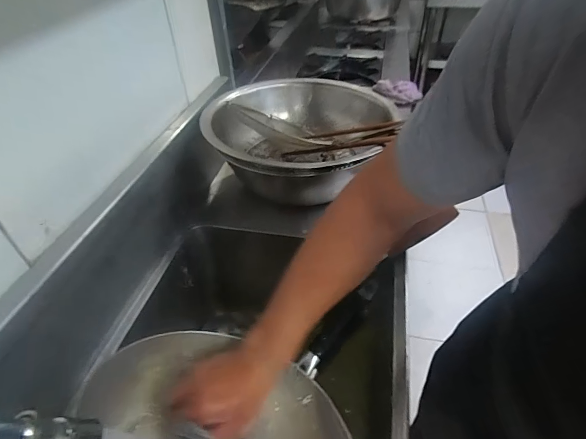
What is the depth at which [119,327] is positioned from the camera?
0.510 metres

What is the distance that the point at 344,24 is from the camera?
1812mm

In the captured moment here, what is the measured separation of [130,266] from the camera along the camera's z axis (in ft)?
1.753

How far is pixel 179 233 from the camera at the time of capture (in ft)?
2.117

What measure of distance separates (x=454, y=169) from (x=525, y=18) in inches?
4.49

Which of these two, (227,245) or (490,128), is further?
(227,245)

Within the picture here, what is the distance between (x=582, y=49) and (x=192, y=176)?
2.129ft

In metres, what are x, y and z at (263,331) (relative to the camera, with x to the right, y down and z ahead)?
(-0.034, 0.129, 0.435)

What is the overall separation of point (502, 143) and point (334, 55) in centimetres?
143.3

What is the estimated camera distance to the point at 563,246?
0.244m

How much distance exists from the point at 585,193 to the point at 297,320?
11.99 inches

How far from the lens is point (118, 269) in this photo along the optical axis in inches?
20.05

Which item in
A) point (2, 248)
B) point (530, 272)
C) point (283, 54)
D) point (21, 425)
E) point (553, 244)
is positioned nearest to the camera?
point (21, 425)

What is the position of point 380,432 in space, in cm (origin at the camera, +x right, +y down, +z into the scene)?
(14.0, 33.8, 59.5)

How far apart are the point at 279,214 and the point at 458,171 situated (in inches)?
16.30

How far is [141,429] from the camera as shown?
42.0cm

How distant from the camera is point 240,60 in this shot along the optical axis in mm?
1142

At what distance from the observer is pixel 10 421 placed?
190 millimetres

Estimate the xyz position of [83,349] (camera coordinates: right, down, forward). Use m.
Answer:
(-0.257, 0.159, 0.463)

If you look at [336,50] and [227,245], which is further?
[336,50]

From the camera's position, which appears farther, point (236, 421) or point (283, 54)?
point (283, 54)

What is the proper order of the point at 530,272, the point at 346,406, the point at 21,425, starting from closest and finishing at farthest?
the point at 21,425, the point at 530,272, the point at 346,406

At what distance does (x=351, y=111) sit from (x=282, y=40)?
866 mm
